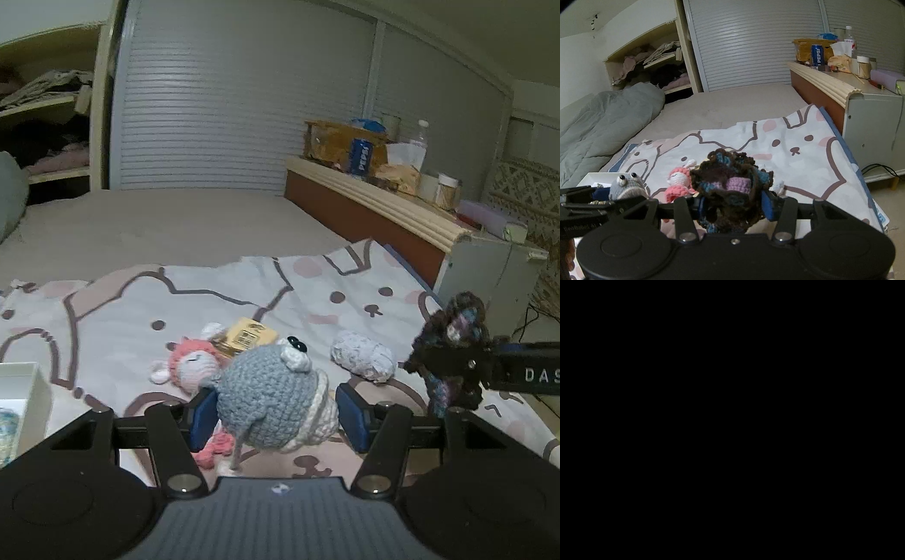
Distance from camera to the grey duvet seen at (604, 124): does it exceed 170 centimetres? True or false?
Answer:
false
Could you estimate how far the Pepsi can seen at (818, 55) is from the camera (centimeters)? Digits only.
Answer:
58.3
Compare the depth of the point at (738, 36) and the headboard shelf seen at (825, 83). Which is farther?
Answer:
point at (738, 36)
The point at (821, 224) is how far from the camera (centimeters)? Digits only.
Answer:
5.6
What is the distance between the camera and the point at (711, 223) (centimeters)? Digits only.
Answer:
11.0
What's the camera's distance to the point at (835, 25) (centimeters)? Digits only.
Answer:
69.9
the depth at the point at (829, 150) (centimeters)? Digits only.
Answer:
30.2
Compare the depth of the point at (607, 70) and the point at (715, 187); which is closer to the camera?
Answer:
point at (715, 187)
